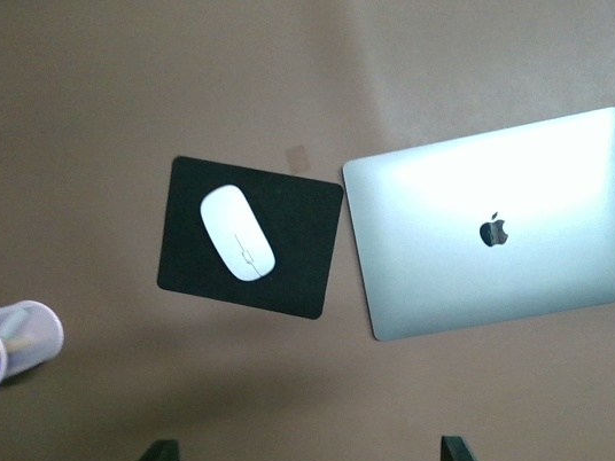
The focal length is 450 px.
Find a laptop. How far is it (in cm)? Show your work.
Position in the image: (504, 224)
Opposite edges: (479, 134), (514, 318)
Apparent span = √((514 - 479)² + (318 - 134)²) = 187 px
Real span ≈ 20.9 cm
Depth = focal length · real span / apparent span = 450 · 20.9 / 187 = 50.3 cm
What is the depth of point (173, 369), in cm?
55.7
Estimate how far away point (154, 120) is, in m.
0.518
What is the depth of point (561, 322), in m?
0.509
